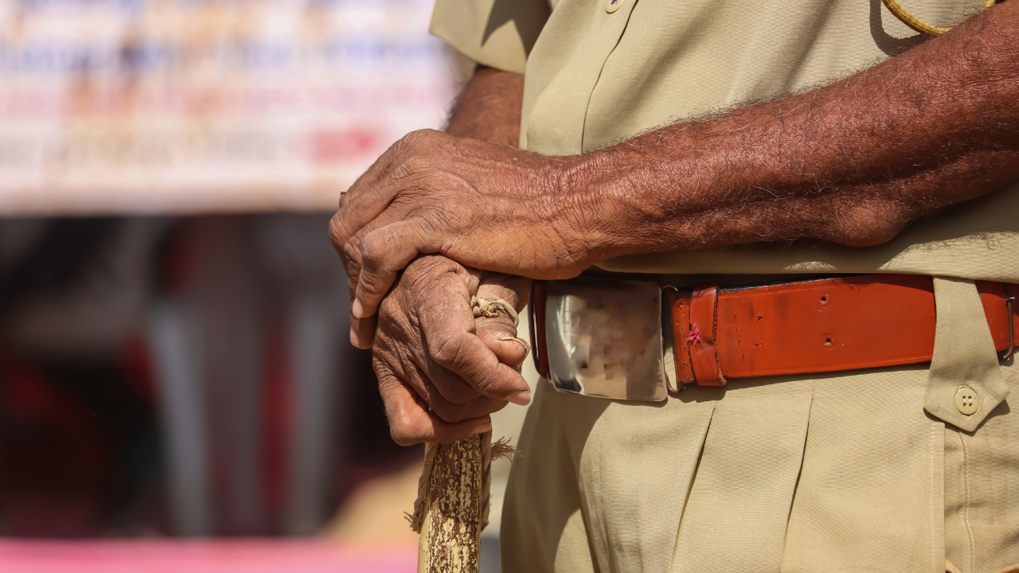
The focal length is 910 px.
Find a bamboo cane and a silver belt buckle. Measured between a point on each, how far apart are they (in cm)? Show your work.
Bamboo cane: at (454, 508), depth ≈ 40.1 cm
Silver belt buckle: at (605, 338), depth ≈ 41.2 cm
Difference across the image ≈ 10.1 cm
Depth difference = 41.2 - 40.1 = 1.1 cm
Total distance = sqrt(difference across the image^2 + depth difference^2) = sqrt(10.1^2 + 1.1^2) = 10.2 cm
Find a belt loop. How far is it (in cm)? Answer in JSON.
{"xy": [704, 336], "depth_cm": 38.3}
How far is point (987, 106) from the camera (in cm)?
32.0
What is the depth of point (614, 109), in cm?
41.0
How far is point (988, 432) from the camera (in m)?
0.36
